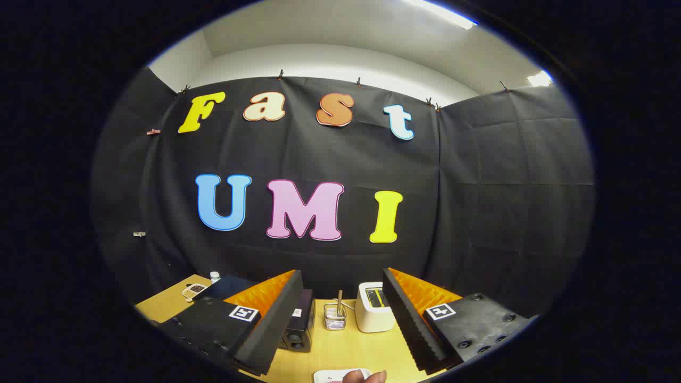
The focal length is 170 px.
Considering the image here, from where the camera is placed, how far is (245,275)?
0.718 m

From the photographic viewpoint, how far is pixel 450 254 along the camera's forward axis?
0.847m

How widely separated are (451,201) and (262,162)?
107.9 cm

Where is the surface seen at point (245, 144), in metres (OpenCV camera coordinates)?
(-0.507, -0.315, 0.742)

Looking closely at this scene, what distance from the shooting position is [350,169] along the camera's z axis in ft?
2.816

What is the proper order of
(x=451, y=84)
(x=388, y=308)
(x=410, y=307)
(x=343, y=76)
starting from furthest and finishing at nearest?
(x=451, y=84) > (x=343, y=76) > (x=388, y=308) > (x=410, y=307)

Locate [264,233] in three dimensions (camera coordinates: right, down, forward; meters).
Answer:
(-0.389, 0.194, 0.757)

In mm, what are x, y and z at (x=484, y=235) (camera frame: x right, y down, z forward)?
(730, 225, 676)

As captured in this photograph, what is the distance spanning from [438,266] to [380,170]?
0.762 meters

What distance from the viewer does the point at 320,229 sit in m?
0.814

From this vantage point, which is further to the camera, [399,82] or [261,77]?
[399,82]

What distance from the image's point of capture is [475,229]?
0.739m

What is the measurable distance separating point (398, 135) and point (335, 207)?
60.4 cm

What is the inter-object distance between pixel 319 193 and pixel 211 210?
1.905 ft

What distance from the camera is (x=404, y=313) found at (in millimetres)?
78

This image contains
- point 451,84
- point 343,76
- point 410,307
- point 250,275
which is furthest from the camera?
point 451,84

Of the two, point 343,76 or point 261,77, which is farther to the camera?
point 343,76

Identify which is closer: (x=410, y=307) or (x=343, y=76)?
(x=410, y=307)

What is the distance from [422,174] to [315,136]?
657 mm

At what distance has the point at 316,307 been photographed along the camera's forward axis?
600 millimetres

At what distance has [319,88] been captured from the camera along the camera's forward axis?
823 mm

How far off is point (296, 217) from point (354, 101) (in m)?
0.807

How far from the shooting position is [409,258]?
924mm
